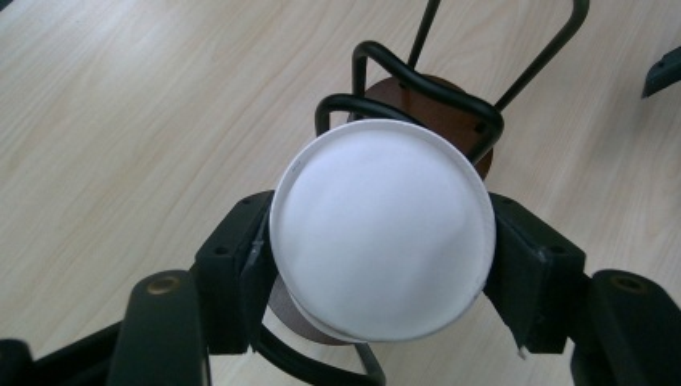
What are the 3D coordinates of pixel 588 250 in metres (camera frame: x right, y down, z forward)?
(0.173, 0.040, 0.241)

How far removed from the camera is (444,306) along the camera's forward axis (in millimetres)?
76

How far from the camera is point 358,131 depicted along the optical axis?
86 millimetres

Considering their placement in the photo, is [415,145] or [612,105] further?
[612,105]

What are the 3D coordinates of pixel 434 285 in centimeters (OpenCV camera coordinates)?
(2.1, 2.0, 7.7)

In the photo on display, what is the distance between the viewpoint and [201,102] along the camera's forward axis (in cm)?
26.9

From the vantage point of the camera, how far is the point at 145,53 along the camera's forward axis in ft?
0.919

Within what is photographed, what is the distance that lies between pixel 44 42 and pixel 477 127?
35.0cm

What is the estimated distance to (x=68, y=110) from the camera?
10.47 inches

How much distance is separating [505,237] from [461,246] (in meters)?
0.012

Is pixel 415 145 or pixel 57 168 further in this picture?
pixel 57 168

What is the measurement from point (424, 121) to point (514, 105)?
0.078m

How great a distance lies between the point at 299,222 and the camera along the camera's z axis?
82mm

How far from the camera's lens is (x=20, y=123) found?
26.3 centimetres

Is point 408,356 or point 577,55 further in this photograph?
point 577,55

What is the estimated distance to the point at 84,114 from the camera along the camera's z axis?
26.5 cm

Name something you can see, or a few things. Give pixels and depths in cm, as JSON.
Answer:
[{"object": "top cup", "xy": [386, 234], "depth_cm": 8.0}]

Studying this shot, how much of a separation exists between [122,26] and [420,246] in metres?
0.325
